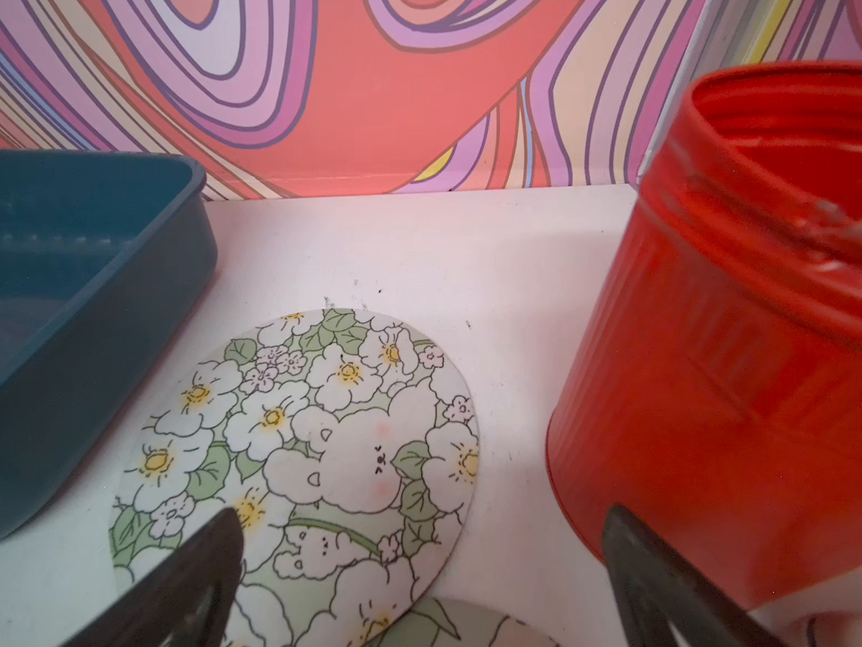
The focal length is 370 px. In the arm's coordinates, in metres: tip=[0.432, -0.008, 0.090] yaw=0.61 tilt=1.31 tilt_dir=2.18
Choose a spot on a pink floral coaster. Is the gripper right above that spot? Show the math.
Pink floral coaster: pixel (316, 427)
Where the gripper would land: (425, 608)
Offset right in the image ≈ -0.060 m
Offset up in the image ≈ 0.073 m
Image right, in the arm's axes = (cos(yaw), sin(yaw)) = (cos(0.61), sin(0.61)) = (0.820, 0.573)
Image up, in the arm's axes = (-sin(yaw), cos(yaw)) = (-0.573, 0.820)
Move = offset right * image right + offset up * image up = -0.060 * (0.820, 0.573) + 0.073 * (-0.573, 0.820) = (-0.091, 0.025) m
New position = tip + move = (0.432, -0.008) + (-0.091, 0.025) = (0.341, 0.017) m
Length of the move = sqrt((-0.091)^2 + 0.025^2) = 0.094 m
Lined up (within 0.02 m)? 0.094 >= 0.02, so no
